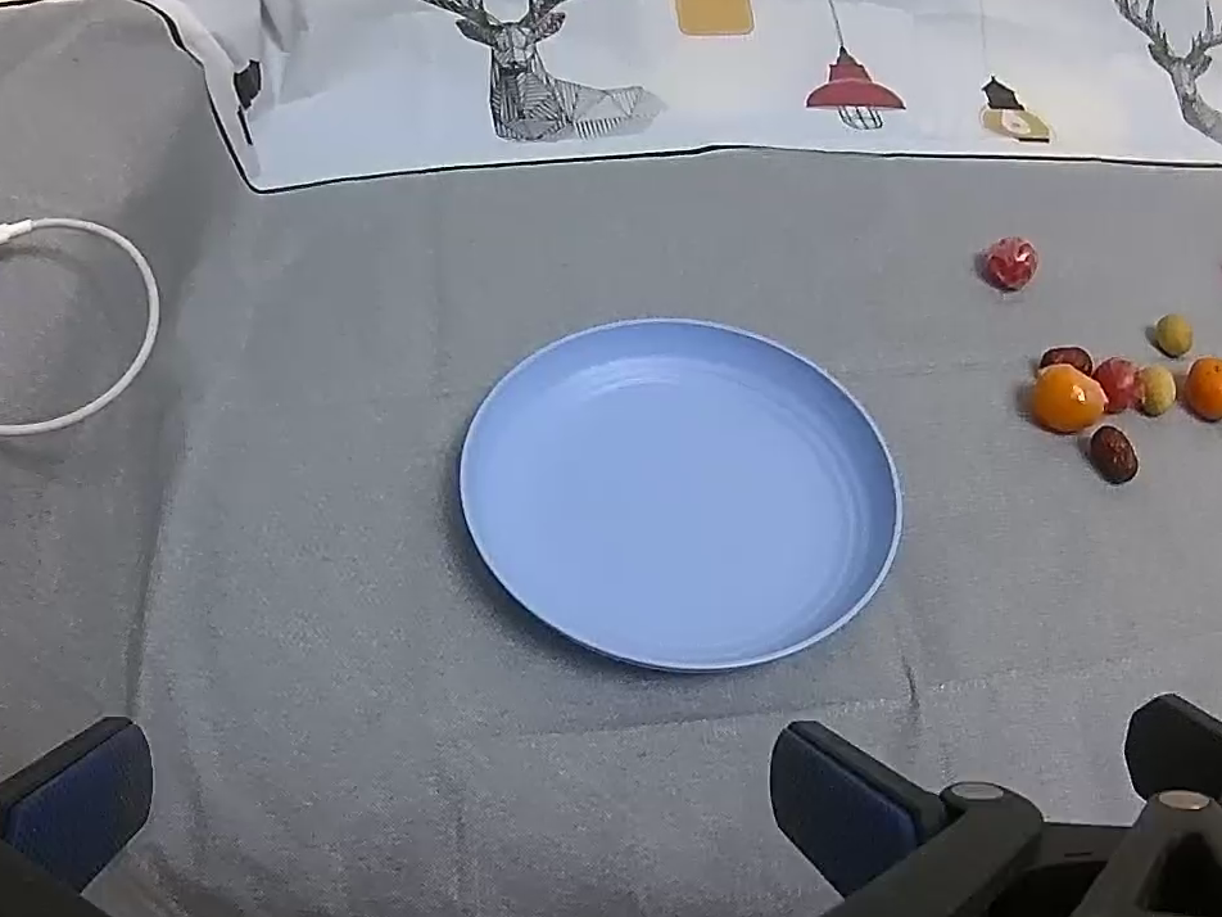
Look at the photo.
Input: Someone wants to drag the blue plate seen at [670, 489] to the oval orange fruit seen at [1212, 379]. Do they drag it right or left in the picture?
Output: right
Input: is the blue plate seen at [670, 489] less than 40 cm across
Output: yes
